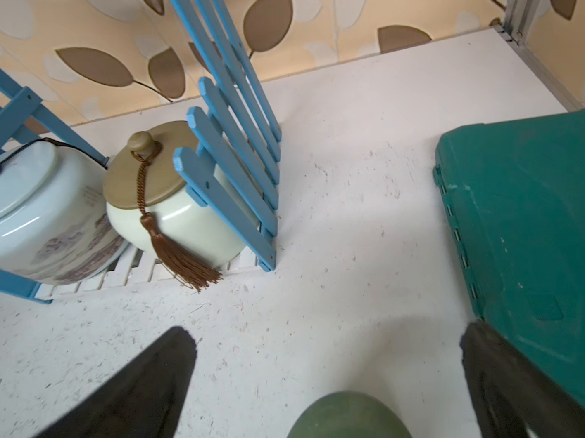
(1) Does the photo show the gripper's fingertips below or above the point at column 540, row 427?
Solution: above
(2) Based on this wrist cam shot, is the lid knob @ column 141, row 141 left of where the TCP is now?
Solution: yep
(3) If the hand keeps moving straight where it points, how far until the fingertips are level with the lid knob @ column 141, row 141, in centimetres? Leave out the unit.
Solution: 16.3
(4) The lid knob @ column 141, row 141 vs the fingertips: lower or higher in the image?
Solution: higher
